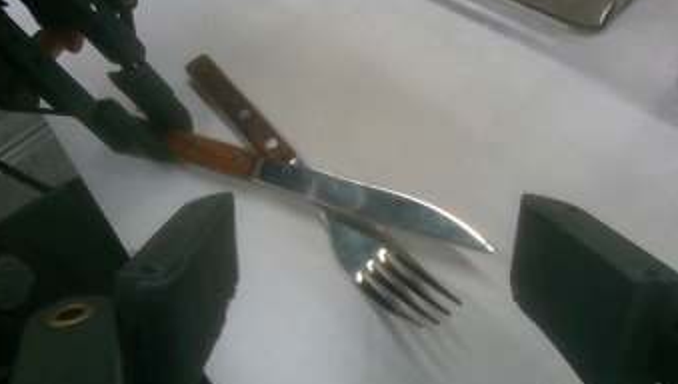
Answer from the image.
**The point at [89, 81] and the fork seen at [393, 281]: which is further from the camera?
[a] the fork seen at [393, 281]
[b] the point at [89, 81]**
[b]

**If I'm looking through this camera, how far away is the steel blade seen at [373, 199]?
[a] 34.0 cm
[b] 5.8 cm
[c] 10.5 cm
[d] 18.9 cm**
[d]

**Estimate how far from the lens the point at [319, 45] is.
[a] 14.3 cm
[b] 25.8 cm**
[b]

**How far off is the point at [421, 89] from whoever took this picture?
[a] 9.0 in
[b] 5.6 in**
[a]

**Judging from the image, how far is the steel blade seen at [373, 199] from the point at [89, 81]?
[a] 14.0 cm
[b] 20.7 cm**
[b]

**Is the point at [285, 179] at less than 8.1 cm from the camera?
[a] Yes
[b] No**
[b]

